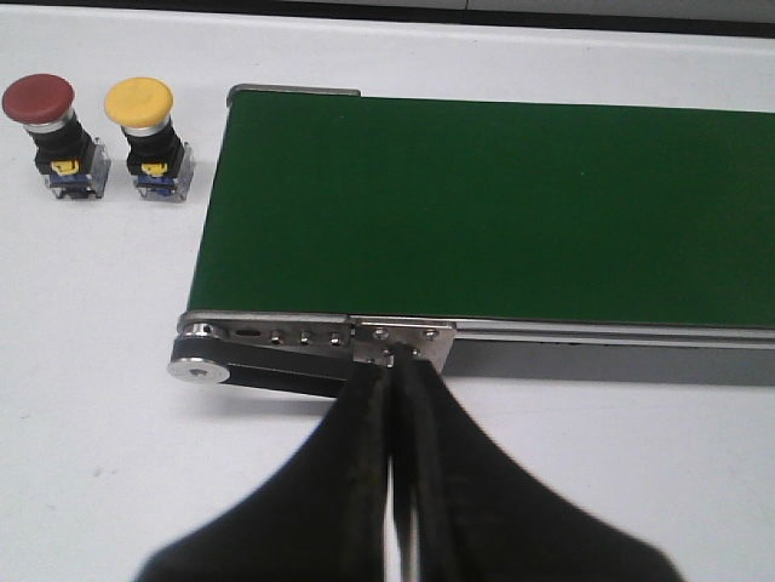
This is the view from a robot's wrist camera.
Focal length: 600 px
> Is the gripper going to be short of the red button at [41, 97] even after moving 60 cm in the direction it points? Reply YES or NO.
NO.
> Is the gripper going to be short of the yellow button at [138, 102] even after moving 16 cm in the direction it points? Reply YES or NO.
YES.
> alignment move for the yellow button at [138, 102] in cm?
Left: 13.9 cm, up: 3.9 cm.
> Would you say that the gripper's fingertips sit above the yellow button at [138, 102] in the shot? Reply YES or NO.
NO.
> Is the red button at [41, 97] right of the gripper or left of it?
Left.
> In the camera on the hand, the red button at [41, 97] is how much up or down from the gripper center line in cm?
Up: 4.2 cm.
